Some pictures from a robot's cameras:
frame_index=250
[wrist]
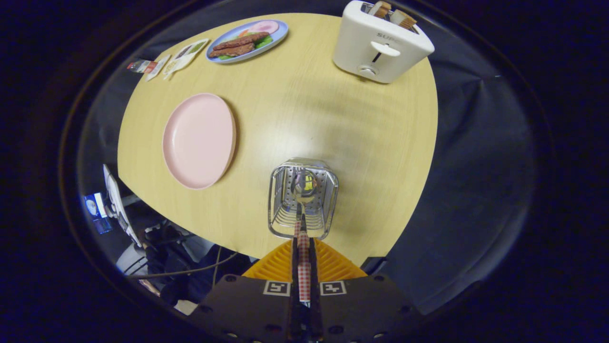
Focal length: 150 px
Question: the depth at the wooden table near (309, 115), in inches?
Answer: 9.4

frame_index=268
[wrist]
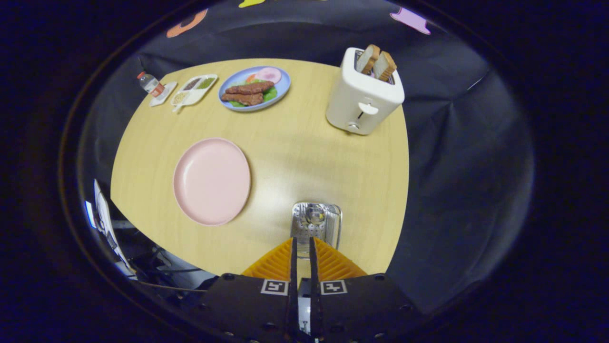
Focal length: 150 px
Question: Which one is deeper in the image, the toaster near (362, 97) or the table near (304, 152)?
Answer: table

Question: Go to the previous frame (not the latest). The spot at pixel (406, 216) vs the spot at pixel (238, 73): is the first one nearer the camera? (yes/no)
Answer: no

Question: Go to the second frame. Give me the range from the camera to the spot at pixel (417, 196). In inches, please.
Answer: 27.7

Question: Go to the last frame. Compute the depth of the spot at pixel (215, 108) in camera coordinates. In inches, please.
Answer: 13.0

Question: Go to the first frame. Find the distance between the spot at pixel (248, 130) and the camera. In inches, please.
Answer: 9.7

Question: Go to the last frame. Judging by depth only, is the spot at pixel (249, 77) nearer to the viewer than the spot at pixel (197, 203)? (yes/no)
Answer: no

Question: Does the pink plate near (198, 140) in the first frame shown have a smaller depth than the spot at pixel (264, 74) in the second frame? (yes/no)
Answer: yes

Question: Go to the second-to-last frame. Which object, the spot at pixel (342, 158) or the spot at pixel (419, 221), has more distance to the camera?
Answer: spot at pixel (419, 221)

